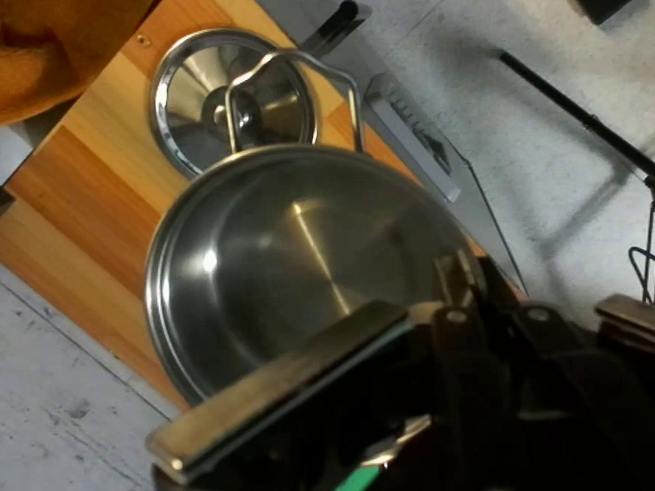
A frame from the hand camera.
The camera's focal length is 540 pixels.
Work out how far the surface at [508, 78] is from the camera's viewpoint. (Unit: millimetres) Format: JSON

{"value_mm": 799}

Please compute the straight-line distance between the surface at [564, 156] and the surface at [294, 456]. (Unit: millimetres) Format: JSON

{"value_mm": 854}

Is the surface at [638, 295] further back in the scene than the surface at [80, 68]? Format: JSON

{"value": true}

